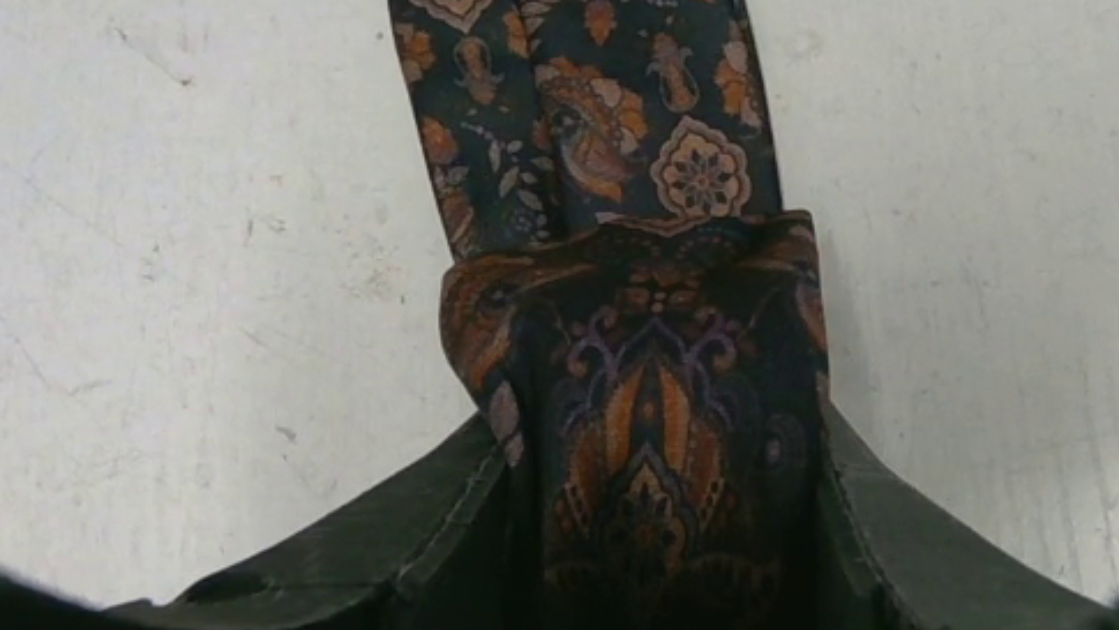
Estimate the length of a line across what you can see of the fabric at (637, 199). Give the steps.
Real span ≈ 5.2 cm
Endpoints: (448, 238), (776, 171)
Apparent span = √((776 - 448)² + (238 - 171)²) = 335 px
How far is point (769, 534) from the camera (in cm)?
10.4
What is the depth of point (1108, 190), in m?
0.15
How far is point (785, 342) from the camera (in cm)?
11.0
